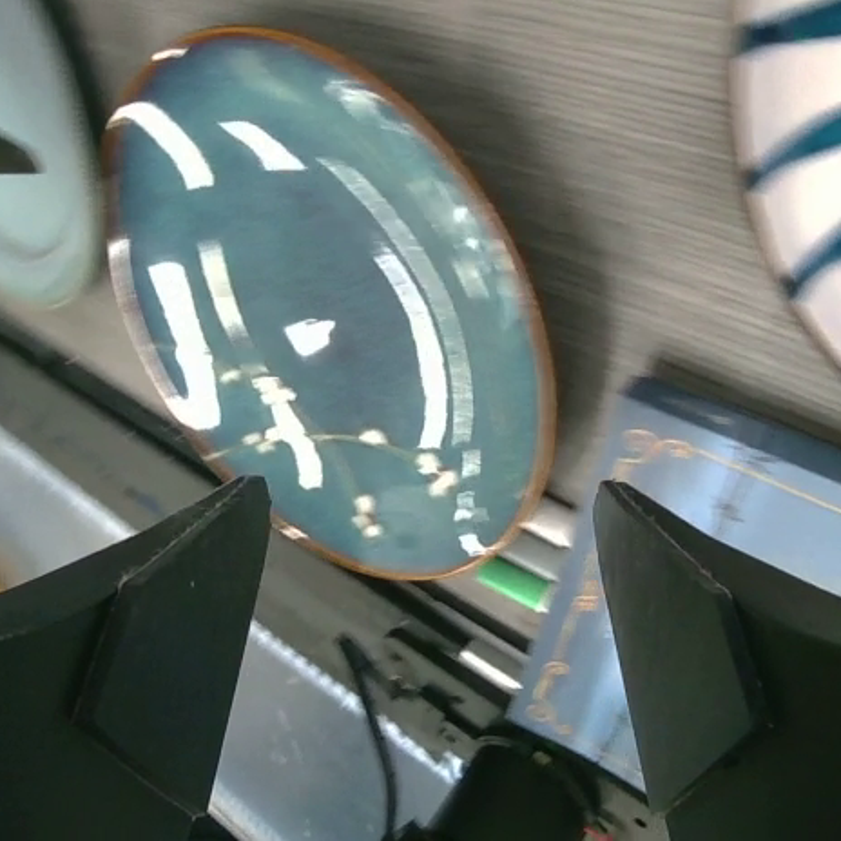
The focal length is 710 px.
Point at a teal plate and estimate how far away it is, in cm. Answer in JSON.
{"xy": [321, 298], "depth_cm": 28.5}
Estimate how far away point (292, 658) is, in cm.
46.9
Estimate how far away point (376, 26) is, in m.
0.217
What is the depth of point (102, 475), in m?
0.508
